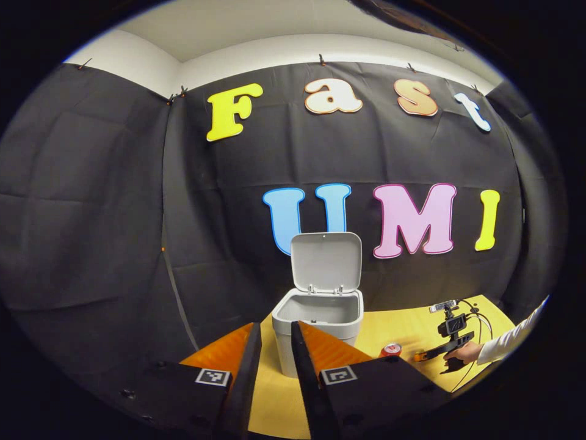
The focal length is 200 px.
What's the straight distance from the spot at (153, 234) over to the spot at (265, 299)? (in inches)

24.4 in

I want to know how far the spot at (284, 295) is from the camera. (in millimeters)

834 mm

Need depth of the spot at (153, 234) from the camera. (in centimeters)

66.6 cm

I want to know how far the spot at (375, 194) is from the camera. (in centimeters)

67.0 cm

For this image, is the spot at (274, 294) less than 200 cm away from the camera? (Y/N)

Y

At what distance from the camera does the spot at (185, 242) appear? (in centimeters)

77.5 cm

